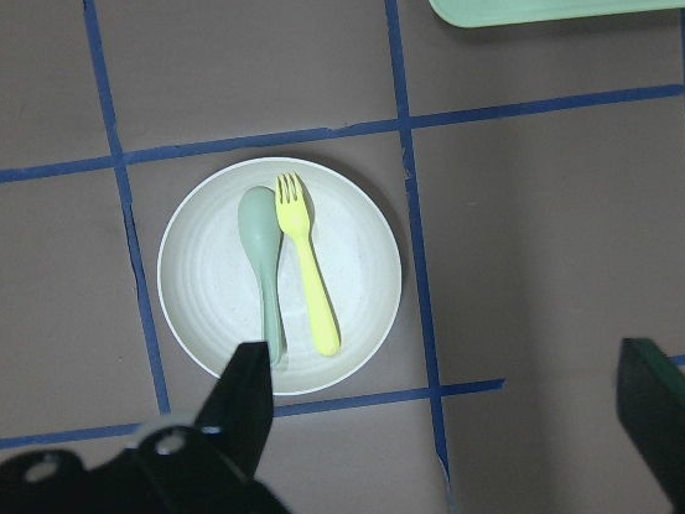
[request] Lateral offset direction of the fork located at 290,204 relative to the TCP: left or right?
[reply] left
[request] How far should I advance the hand so its fingertips are level with the fork located at 290,204 in inches? Spell it out.
[reply] twelve inches
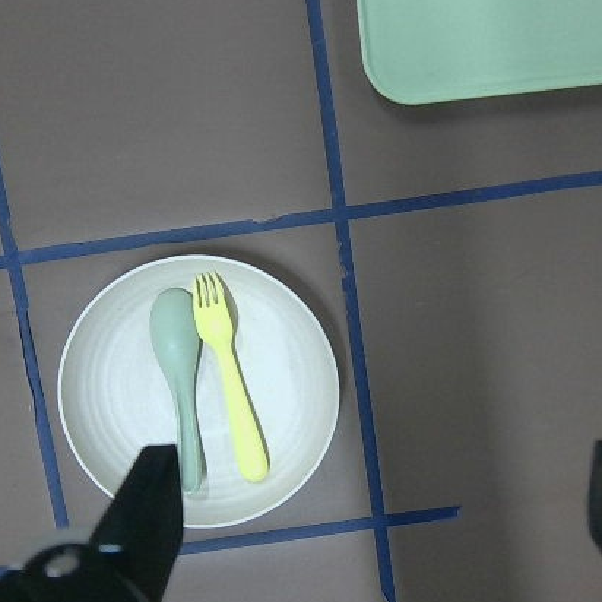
[request] Lateral offset direction of the fork located at 211,310 relative to the TCP: left or right?
[reply] left
[request] How far should I advance the hand so its fingertips are level with the fork located at 211,310 in inches? Spell it out.
[reply] thirteen inches
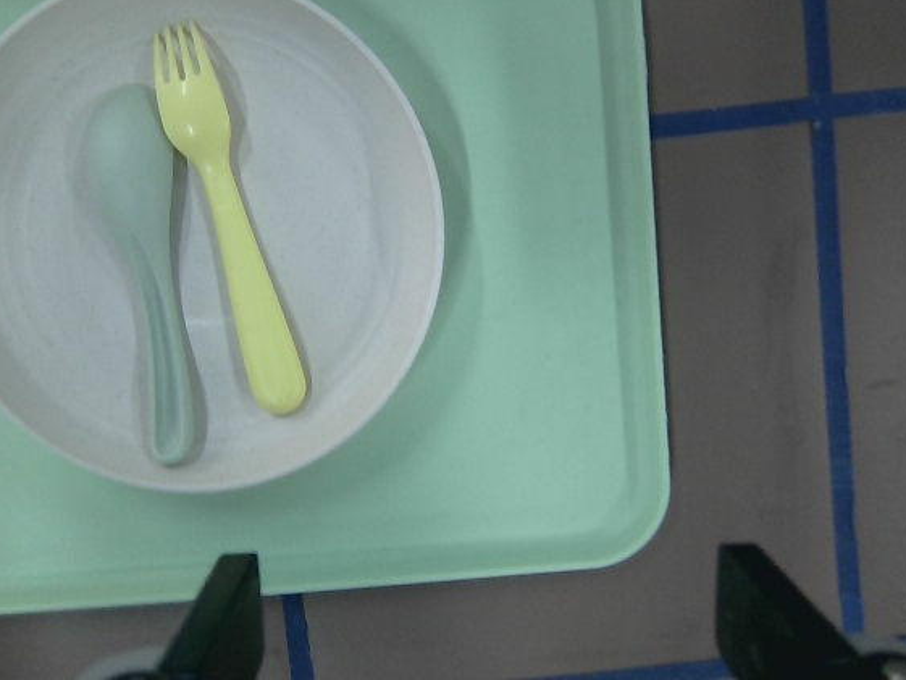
[request] Lateral offset direction of the fork located at 189,97 relative to the TCP: left or right?
[reply] left
[request] How far should I advance the hand so its fingertips are level with the fork located at 189,97 in inches? Spell it out.
[reply] five inches
